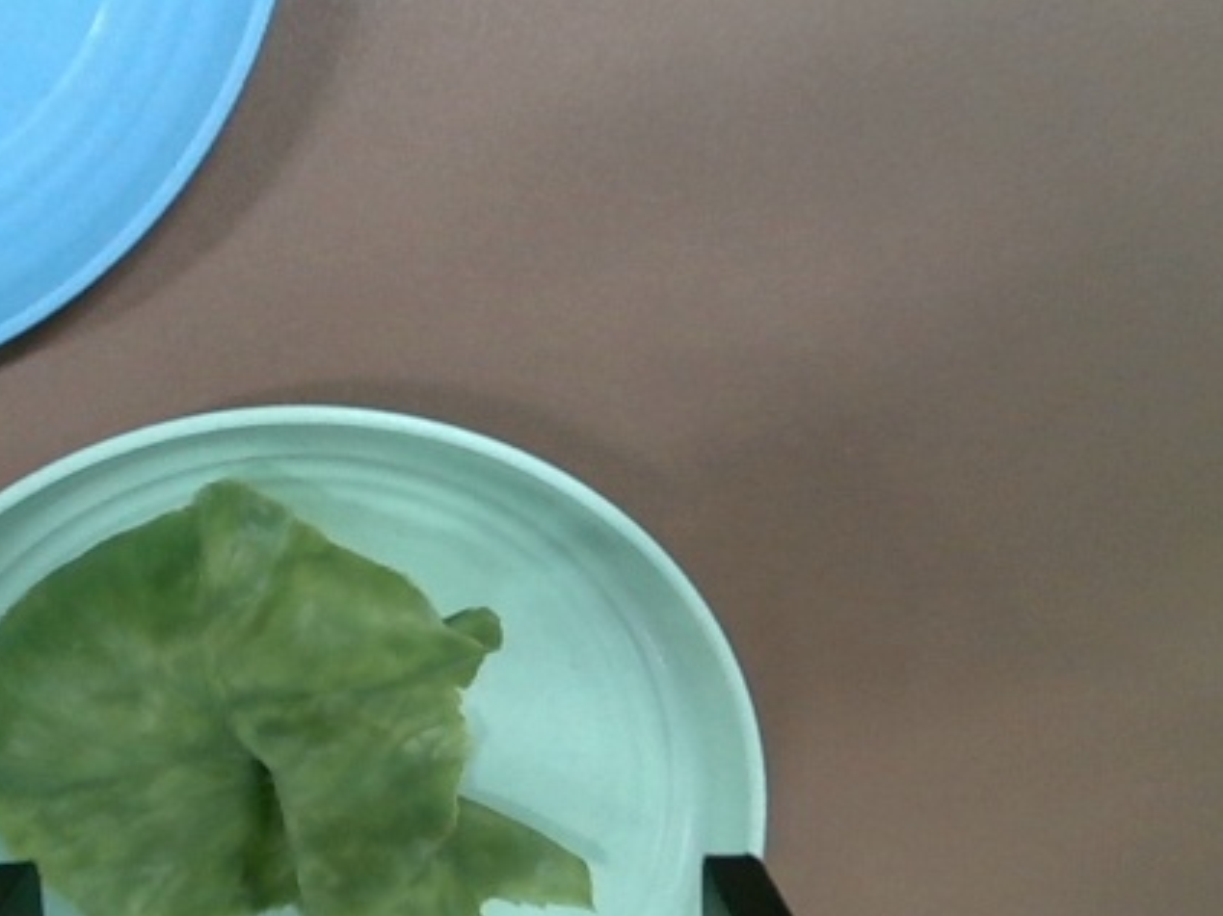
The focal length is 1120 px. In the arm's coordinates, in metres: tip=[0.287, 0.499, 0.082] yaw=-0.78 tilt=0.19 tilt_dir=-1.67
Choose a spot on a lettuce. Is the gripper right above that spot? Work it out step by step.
Lettuce: pixel (215, 726)
Where the gripper would land: (355, 701)
Offset right in the image ≈ -0.028 m
Offset up in the image ≈ -0.006 m
Image right, in the arm's axes = (cos(yaw), sin(yaw)) = (cos(-0.78), sin(-0.78)) = (0.711, -0.703)
Image up, in the arm's axes = (-sin(yaw), cos(yaw)) = (0.703, 0.711)
Move = offset right × image right + offset up × image up = -0.028 × (0.711, -0.703) + (-0.006) × (0.703, 0.711) = (-0.024, 0.015) m
Target = tip + move = (0.287, 0.499) + (-0.024, 0.015) = (0.263, 0.514) m
Length of the move = √((-0.024)² + 0.015²) = 0.028 m
Lined up (within 0.02 m)? 0.028 ≥ 0.02, so no
